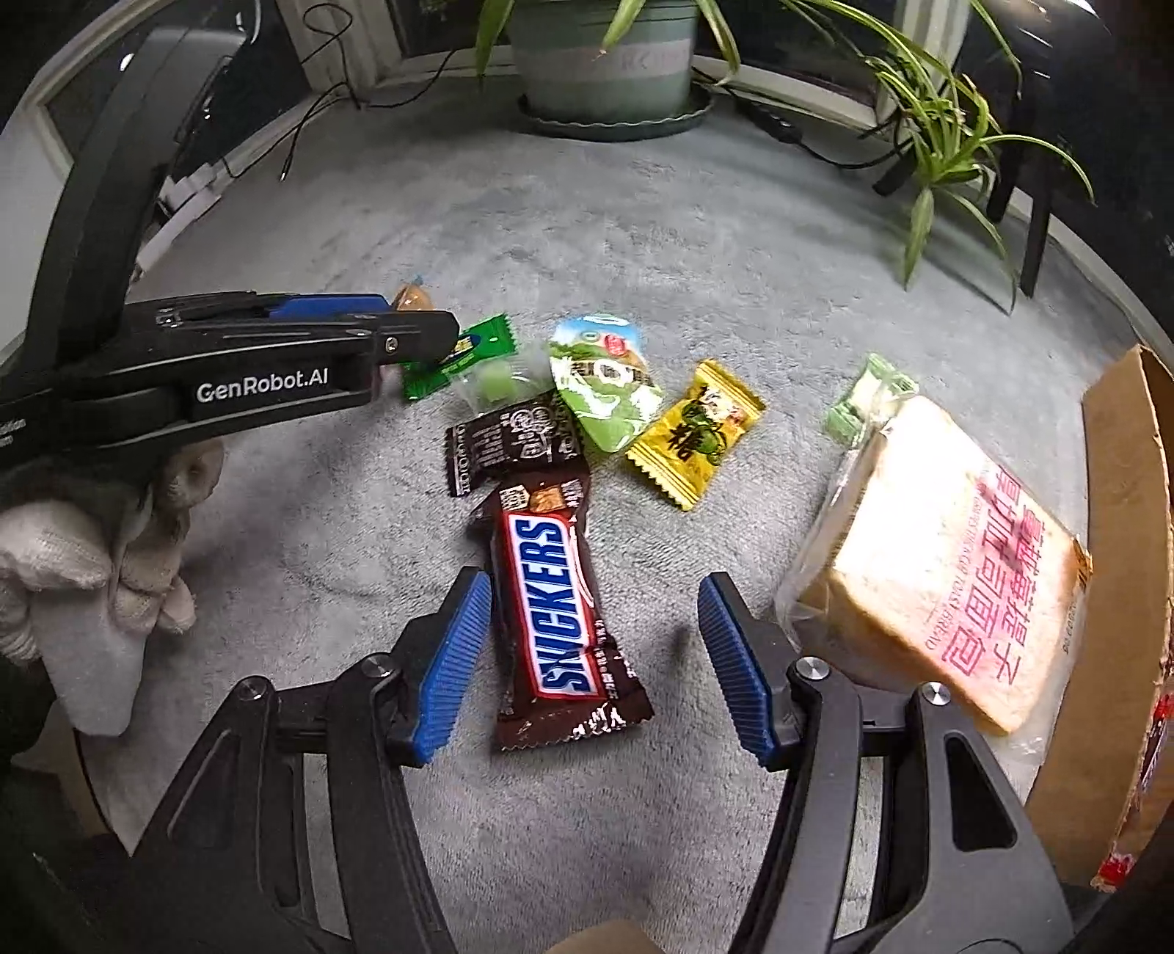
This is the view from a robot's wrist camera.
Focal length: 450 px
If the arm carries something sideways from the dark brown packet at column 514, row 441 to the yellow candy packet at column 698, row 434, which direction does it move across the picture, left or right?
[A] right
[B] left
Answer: A
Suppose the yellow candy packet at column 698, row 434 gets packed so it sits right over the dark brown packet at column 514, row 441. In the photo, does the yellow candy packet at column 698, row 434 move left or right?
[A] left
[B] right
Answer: A
